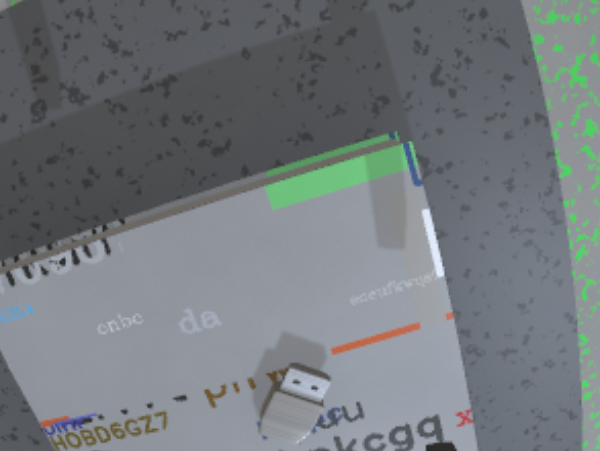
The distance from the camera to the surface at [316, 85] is 181 mm.
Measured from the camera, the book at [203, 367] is 182 mm away.
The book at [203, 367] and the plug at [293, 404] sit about 31 mm from each other.
